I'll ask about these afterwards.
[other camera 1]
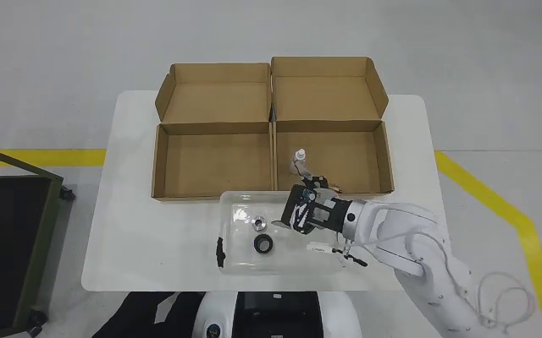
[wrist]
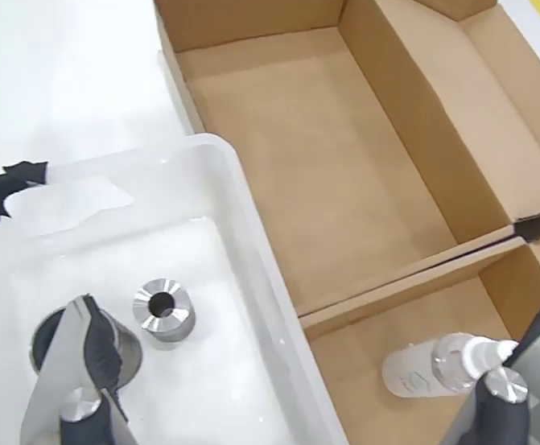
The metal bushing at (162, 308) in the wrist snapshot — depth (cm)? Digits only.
27.9
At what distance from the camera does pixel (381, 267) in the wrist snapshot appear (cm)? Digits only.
34.4
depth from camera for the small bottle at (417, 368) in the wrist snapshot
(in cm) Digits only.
24.1
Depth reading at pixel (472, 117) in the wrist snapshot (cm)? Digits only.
37.1
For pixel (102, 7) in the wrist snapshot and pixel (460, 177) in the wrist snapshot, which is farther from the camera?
pixel (102, 7) in the wrist snapshot
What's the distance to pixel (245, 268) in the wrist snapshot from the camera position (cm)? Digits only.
30.8
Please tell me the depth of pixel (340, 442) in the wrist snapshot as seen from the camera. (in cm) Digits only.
19.7
